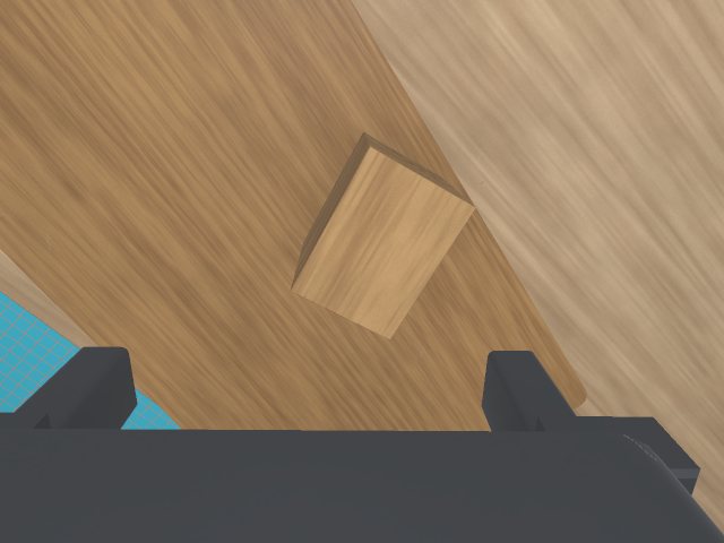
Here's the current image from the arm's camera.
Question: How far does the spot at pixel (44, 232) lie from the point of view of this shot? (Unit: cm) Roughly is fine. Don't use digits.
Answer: twenty-five centimetres

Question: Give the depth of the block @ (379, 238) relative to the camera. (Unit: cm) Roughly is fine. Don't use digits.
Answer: nineteen centimetres

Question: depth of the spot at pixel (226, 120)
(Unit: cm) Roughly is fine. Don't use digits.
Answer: twenty-four centimetres

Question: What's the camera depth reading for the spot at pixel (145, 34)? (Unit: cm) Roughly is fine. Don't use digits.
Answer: twenty-two centimetres

